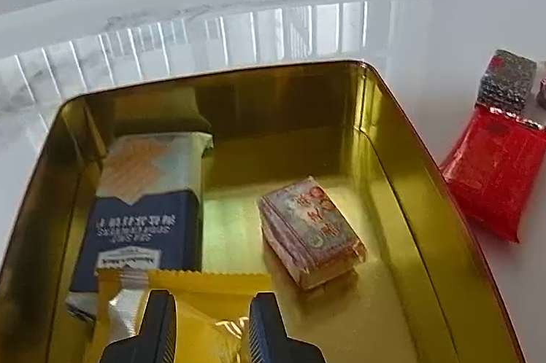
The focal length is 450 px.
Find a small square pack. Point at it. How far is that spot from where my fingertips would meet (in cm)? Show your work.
Where the fingertips would meet: at (207, 304), depth ≈ 13.1 cm
Small square pack: at (313, 230), depth ≈ 18.9 cm
Forward = object depth - fingertip depth = 18.9 - 13.1 = 5.8 cm
Right of the fingertips ≈ 4.6 cm
Down from the fingertips ≈ -1.6 cm
Distance = sqrt(forward^2 + right^2 + down^2) = sqrt(5.8^2 + 4.6^2 + (-1.6)^2) = 7.6 cm
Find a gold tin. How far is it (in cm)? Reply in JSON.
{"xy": [448, 248], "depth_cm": 16.0}
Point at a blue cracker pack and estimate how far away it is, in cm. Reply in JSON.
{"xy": [145, 212], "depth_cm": 21.3}
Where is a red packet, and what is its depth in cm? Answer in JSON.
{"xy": [495, 168], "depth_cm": 21.3}
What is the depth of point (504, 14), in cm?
37.6
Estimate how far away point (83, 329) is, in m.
0.191
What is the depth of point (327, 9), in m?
0.404
